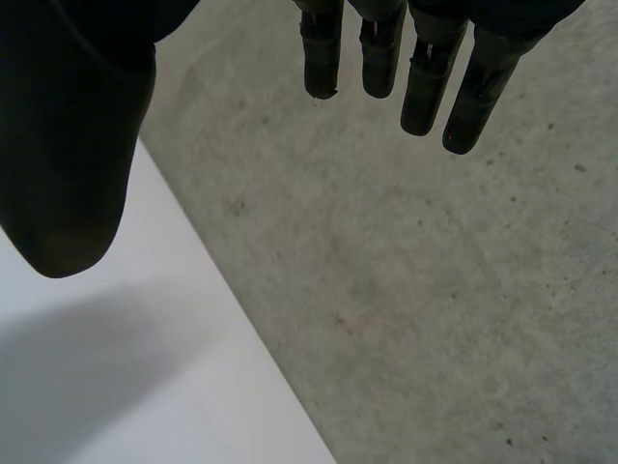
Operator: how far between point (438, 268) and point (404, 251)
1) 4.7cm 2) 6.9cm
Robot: 1) 4.7cm
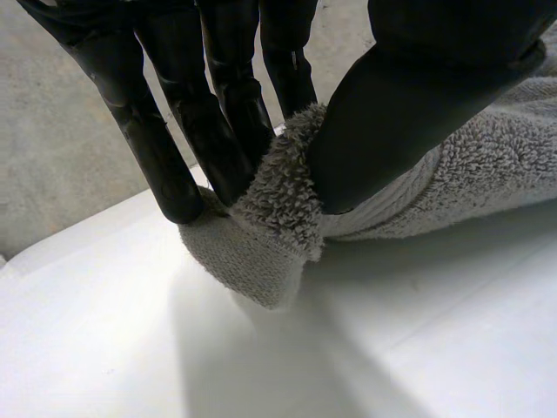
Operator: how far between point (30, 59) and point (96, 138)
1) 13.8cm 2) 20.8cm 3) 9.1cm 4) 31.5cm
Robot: 1) 13.8cm
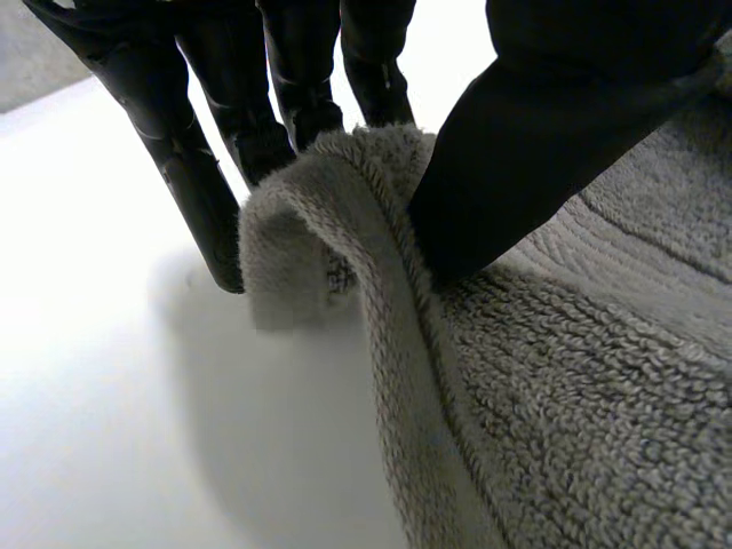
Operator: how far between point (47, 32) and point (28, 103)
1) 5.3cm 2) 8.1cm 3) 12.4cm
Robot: 2) 8.1cm
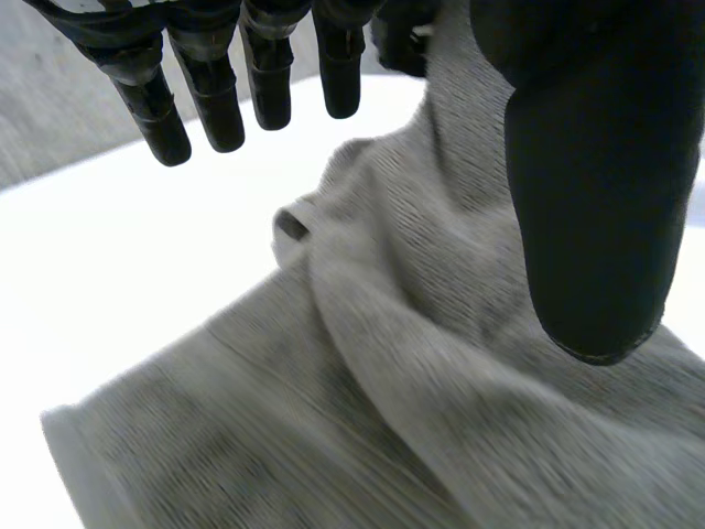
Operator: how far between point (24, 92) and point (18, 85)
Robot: 1.0cm
